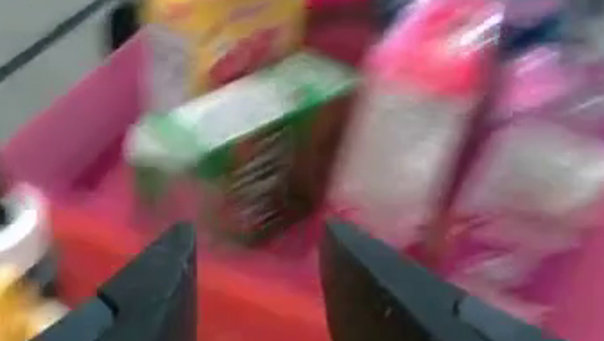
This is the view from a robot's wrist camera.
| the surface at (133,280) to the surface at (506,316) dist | 4.6 centimeters. |
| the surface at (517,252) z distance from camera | 22.7 centimeters. |
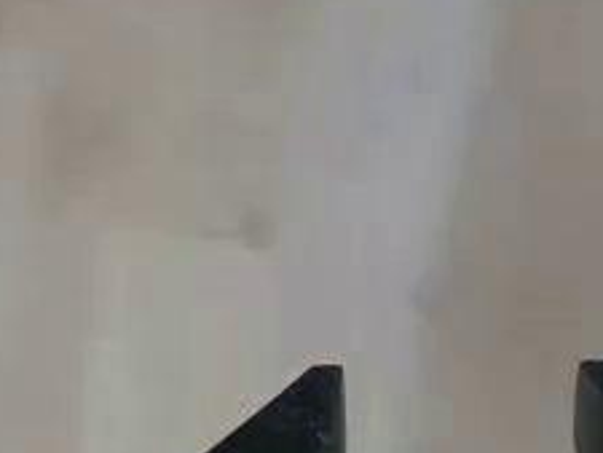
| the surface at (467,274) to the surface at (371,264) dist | 2.6 centimeters. |
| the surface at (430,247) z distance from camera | 23.0 centimeters. |
